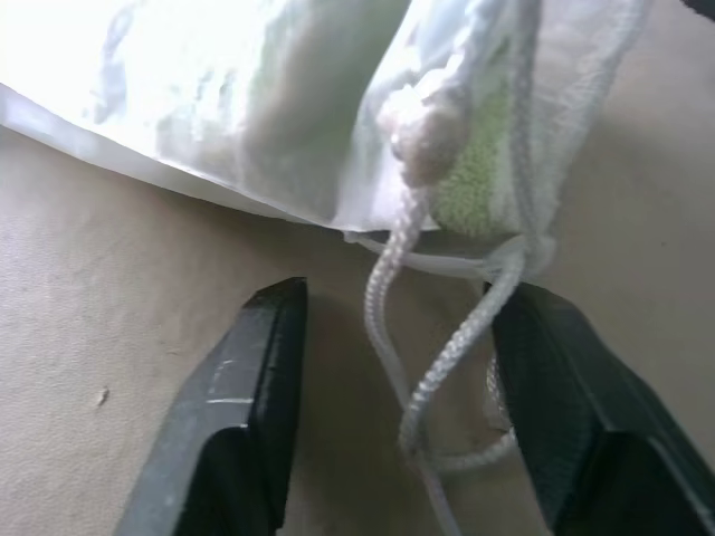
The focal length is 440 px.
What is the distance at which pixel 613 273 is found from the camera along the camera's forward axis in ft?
0.39

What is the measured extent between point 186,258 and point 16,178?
0.05 m

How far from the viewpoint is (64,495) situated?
74 mm

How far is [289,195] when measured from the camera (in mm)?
97

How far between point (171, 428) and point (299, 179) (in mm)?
53

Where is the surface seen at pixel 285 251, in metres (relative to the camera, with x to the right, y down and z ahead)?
(-0.017, -0.004, 0.102)

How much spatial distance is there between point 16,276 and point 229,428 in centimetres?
6.6

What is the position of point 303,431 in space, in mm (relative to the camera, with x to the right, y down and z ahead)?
(-13, 38, 103)

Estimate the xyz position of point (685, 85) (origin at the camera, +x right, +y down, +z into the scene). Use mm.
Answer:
(148, -84, 197)

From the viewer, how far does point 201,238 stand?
0.10 m

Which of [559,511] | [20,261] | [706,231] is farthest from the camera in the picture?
[706,231]

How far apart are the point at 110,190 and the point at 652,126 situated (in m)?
0.19

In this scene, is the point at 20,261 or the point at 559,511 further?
the point at 20,261

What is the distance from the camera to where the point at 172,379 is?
0.09 metres

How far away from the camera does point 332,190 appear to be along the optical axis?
90mm

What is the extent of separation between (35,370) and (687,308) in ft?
0.51

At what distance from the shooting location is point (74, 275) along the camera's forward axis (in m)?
0.10

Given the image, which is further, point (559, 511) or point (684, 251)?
point (684, 251)

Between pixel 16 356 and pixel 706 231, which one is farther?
pixel 706 231

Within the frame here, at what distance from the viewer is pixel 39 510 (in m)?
0.07

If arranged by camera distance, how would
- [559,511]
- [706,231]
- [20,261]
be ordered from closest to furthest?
[559,511] < [20,261] < [706,231]

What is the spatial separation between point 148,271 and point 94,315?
14mm

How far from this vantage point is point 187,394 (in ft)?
0.24
